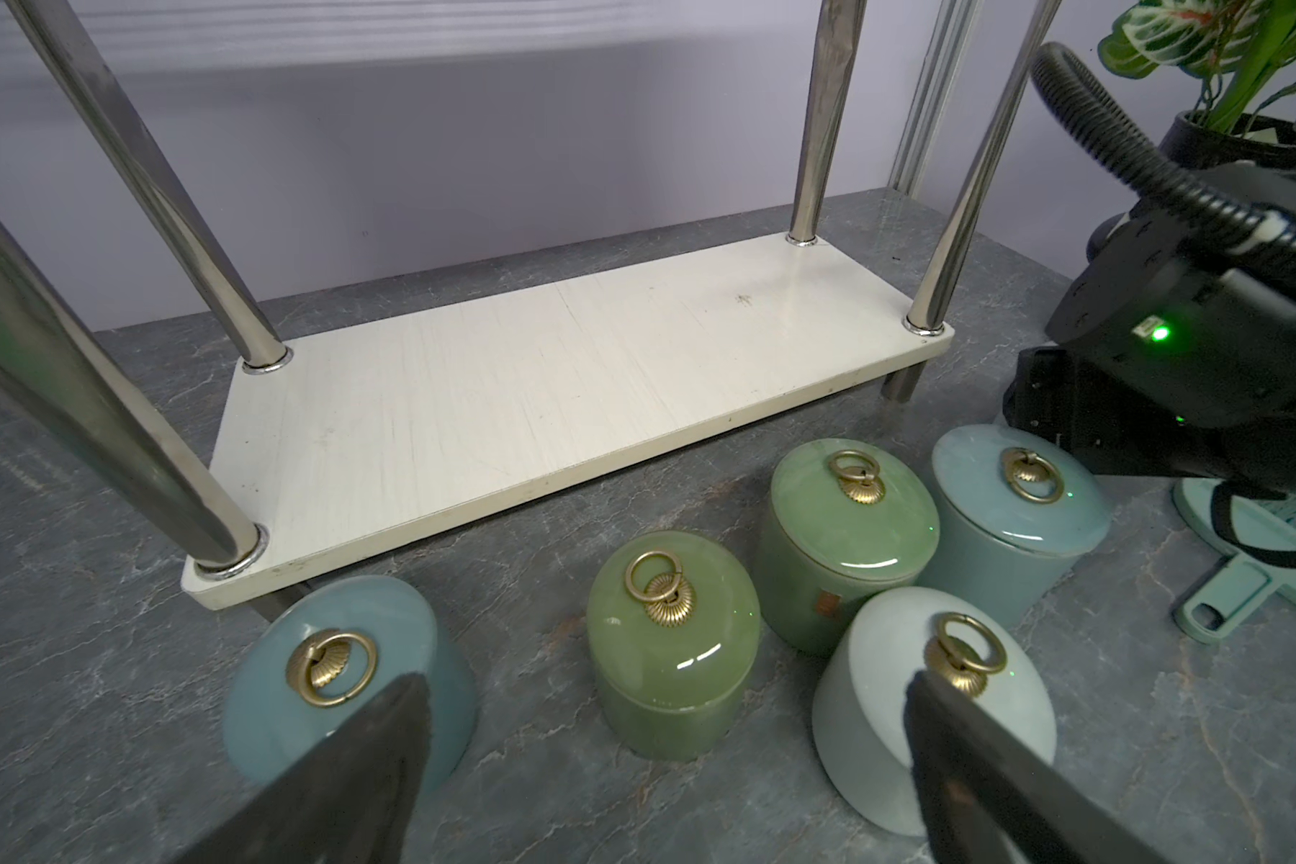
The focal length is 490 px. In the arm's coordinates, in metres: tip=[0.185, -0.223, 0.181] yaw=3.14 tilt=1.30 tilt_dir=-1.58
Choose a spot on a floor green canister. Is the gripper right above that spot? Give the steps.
Floor green canister: pixel (672, 601)
Going straight down, the gripper lands at: (643, 860)
Gap right in the picture ≈ 0.009 m
Gap up in the picture ≈ 0.064 m
Picture right, in the arm's axes = (cos(yaw), sin(yaw)) = (cos(3.14), sin(3.14)) = (-1.000, 0.002)
Picture up, in the arm's axes = (-sin(yaw), cos(yaw)) = (-0.002, -1.000)
Move = gap right × picture right + gap up × picture up = 0.009 × (-1.000, 0.002) + 0.064 × (-0.002, -1.000) = (-0.009, -0.064) m
Goal = tip + move = (0.185, -0.223) + (-0.009, -0.064) = (0.176, -0.287) m
Length of the move = √((-0.009)² + (-0.064)²) = 0.065 m
Lined up (within 0.02 m)? 0.065 ≥ 0.02, so no
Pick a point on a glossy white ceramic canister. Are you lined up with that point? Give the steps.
Glossy white ceramic canister: pixel (892, 643)
Going straight down, the gripper lands at: (643, 860)
Gap right in the picture ≈ 0.098 m
Gap up in the picture ≈ 0.052 m
Picture right, in the arm's axes = (cos(yaw), sin(yaw)) = (cos(3.14), sin(3.14)) = (-1.000, 0.002)
Picture up, in the arm's axes = (-sin(yaw), cos(yaw)) = (-0.002, -1.000)
Move = gap right × picture right + gap up × picture up = 0.098 × (-1.000, 0.002) + 0.052 × (-0.002, -1.000) = (-0.098, -0.052) m
Goal = tip + move = (0.185, -0.223) + (-0.098, -0.052) = (0.087, -0.275) m
Length of the move = √((-0.098)² + (-0.052)²) = 0.111 m
Lined up (within 0.02 m)? 0.111 ≥ 0.02, so no
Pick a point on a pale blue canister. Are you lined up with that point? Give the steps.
Pale blue canister: pixel (1022, 502)
Going straight down, the gripper lands at: (643, 860)
Gap right in the picture ≈ 0.187 m
Gap up in the picture ≈ 0.118 m
Picture right, in the arm's axes = (cos(yaw), sin(yaw)) = (cos(3.14), sin(3.14)) = (-1.000, 0.002)
Picture up, in the arm's axes = (-sin(yaw), cos(yaw)) = (-0.002, -1.000)
Move = gap right × picture right + gap up × picture up = 0.187 × (-1.000, 0.002) + 0.118 × (-0.002, -1.000) = (-0.187, -0.118) m
Goal = tip + move = (0.185, -0.223) + (-0.187, -0.118) = (-0.002, -0.341) m
Length of the move = √((-0.187)² + (-0.118)²) = 0.221 m
Lined up (within 0.02 m)? 0.221 ≥ 0.02, so no
